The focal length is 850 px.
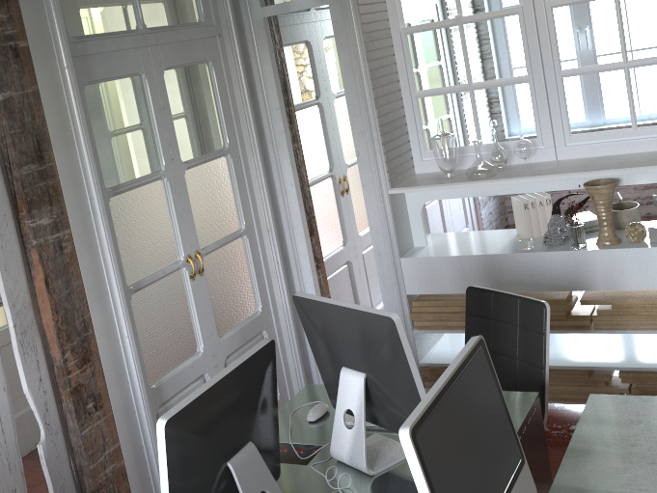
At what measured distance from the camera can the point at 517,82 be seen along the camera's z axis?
4033mm

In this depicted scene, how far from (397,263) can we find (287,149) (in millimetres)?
806

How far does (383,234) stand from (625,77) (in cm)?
134

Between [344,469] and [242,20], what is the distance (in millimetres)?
2468

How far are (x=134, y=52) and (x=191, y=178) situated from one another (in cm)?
65

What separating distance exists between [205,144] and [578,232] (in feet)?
5.76

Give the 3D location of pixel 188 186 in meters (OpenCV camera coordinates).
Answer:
(-0.64, -0.27, 3.90)

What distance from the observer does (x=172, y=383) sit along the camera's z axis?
3.74m

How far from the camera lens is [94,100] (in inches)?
133

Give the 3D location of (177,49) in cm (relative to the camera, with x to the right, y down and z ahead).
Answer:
(-69, -90, 383)

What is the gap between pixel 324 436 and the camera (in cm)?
282

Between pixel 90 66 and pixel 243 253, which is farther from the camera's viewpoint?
pixel 243 253

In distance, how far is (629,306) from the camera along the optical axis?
148 inches

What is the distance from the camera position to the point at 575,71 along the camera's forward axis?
3.89m

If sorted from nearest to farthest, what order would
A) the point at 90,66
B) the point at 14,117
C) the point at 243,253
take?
the point at 14,117
the point at 90,66
the point at 243,253

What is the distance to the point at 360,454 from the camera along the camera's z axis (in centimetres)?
252

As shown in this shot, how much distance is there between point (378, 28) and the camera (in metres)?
4.11

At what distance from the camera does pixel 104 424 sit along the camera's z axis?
3.32 metres

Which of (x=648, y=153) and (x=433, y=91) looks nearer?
(x=648, y=153)

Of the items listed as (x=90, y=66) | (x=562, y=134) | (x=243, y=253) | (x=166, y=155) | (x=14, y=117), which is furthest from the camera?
(x=243, y=253)

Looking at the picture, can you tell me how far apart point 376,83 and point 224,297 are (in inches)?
49.5

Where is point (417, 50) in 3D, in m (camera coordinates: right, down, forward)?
(0.45, -0.99, 4.23)

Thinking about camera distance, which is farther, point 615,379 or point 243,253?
point 243,253
